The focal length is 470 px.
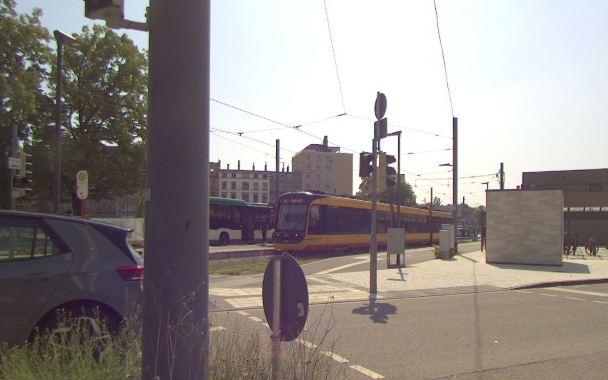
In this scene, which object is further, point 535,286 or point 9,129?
point 9,129

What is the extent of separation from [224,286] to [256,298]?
1.46 meters

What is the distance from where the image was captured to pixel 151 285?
4.38m

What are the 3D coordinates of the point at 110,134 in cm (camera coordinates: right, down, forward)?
(-1838, -503, 4498)

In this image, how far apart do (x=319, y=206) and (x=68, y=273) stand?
72.3ft

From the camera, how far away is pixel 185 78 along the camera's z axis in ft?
8.11

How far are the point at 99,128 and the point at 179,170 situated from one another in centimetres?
4523

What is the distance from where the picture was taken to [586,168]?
50.1 metres

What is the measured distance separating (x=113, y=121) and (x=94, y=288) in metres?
42.8

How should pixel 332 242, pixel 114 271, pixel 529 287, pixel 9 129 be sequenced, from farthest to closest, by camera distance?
pixel 9 129 > pixel 332 242 > pixel 529 287 > pixel 114 271

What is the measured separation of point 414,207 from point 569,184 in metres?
21.3

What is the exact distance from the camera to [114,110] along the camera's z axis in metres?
45.0

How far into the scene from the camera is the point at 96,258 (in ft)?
14.0

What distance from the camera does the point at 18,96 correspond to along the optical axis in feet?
126

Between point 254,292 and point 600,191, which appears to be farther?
point 600,191

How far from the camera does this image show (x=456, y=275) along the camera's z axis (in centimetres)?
1310

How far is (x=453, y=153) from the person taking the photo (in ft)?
83.4

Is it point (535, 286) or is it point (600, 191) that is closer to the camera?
point (535, 286)

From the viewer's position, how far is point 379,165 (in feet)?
35.4

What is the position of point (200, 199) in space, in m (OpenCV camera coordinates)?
(-0.55, 0.05, 2.49)

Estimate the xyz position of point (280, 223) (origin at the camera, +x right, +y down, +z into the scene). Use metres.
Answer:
(-1.30, 1.81, 25.88)

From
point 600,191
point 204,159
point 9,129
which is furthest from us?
point 600,191

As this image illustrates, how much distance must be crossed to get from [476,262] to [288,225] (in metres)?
11.1
